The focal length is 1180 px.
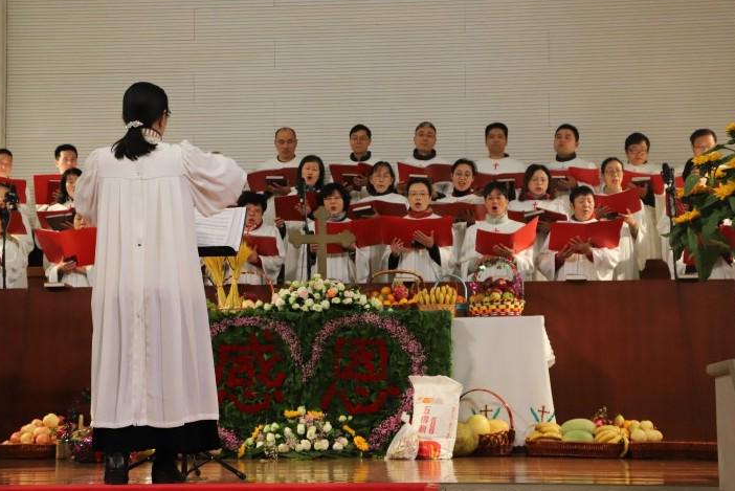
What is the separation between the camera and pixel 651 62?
1223 cm

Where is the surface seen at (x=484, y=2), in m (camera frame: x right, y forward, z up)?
(1.22, 12.41, 2.55)

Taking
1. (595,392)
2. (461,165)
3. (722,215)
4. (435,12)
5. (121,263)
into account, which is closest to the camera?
(722,215)

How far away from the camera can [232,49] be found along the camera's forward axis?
12.6 meters

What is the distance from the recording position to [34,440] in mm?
7139

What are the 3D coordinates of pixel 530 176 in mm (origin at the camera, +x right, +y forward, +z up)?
(1353, 9848, 574)

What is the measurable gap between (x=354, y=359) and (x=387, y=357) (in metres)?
0.19

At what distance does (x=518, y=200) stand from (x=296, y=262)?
1.97m

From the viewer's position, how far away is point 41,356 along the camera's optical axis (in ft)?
26.0

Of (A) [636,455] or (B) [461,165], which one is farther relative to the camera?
(B) [461,165]

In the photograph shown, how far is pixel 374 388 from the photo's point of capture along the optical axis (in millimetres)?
6714

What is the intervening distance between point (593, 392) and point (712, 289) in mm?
1036

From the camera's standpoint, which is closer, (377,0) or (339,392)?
(339,392)

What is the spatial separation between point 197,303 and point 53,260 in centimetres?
401

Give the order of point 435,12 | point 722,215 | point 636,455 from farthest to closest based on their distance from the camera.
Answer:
1. point 435,12
2. point 636,455
3. point 722,215

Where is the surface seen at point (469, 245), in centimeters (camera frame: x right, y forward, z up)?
(80, 927, 0)

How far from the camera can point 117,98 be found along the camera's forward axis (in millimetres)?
12586

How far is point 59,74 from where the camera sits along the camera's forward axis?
12.6 metres

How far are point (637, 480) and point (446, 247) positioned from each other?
4.29m

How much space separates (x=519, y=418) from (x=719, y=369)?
2.97 meters

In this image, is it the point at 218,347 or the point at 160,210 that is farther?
the point at 218,347

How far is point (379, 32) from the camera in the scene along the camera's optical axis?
12.5 metres

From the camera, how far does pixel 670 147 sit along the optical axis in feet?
39.7
